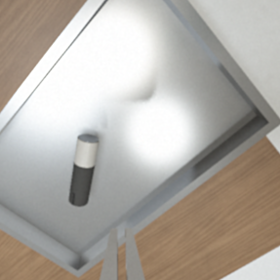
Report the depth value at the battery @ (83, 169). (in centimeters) 15.8 centimeters.
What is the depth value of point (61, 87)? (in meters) 0.152 meters.
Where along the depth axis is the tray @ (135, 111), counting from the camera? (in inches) 6.4 inches.
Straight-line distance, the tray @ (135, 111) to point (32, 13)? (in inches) 3.1 inches.
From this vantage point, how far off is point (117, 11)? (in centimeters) 13.9 centimeters.
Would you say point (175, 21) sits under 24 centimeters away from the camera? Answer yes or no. Yes.
